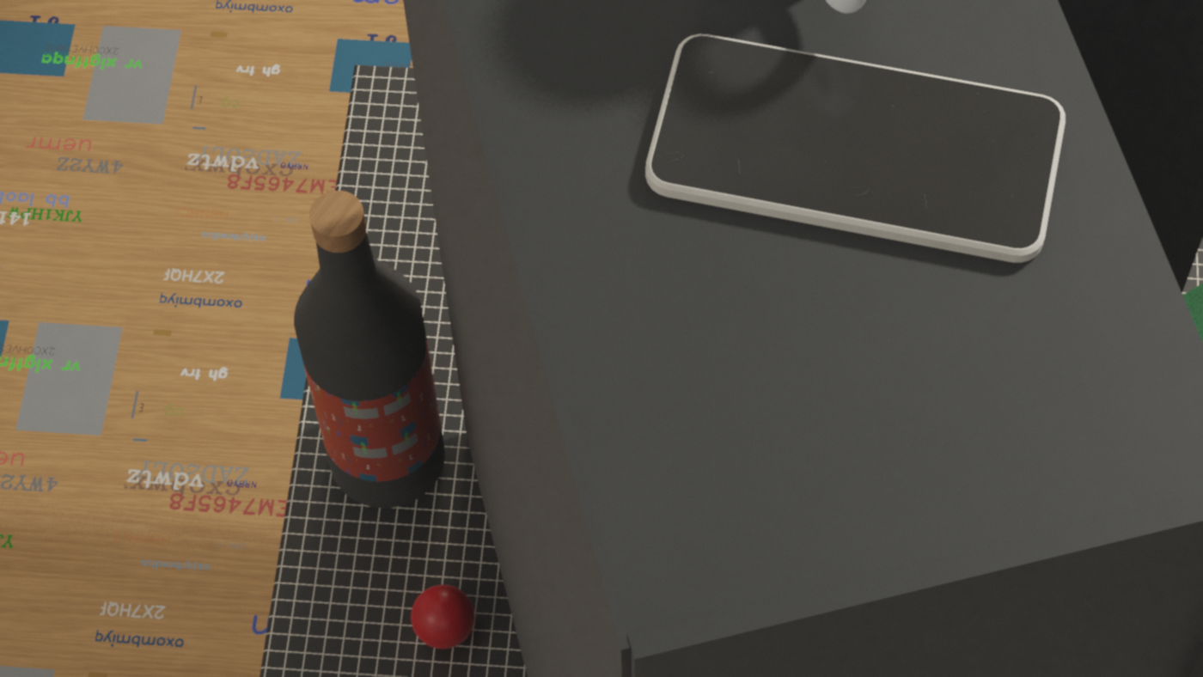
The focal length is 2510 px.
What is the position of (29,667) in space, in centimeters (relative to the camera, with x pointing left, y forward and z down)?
(50.9, 222.9, 29.2)

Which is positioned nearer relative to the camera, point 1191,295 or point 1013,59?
point 1013,59

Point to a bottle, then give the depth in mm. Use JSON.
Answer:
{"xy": [368, 363], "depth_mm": 1461}

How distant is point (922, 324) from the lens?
895mm

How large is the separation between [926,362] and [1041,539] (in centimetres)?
7.7

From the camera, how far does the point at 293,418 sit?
2.345 metres

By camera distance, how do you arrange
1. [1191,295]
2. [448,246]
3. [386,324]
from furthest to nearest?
[1191,295] → [386,324] → [448,246]

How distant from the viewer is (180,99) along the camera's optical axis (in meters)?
2.523

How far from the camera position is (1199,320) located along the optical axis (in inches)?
64.61

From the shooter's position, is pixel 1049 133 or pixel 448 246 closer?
pixel 1049 133

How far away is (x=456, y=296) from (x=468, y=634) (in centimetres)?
28.4

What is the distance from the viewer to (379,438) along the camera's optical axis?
1540 millimetres

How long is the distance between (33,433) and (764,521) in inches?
62.83

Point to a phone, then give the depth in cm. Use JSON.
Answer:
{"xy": [857, 147], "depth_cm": 92.2}

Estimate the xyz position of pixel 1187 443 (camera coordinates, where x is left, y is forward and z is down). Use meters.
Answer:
(-0.204, 0.870, 0.037)

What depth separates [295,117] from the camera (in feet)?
8.233

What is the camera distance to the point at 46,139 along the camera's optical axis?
2502 millimetres

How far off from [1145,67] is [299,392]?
1215mm

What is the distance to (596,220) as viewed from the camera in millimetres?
918
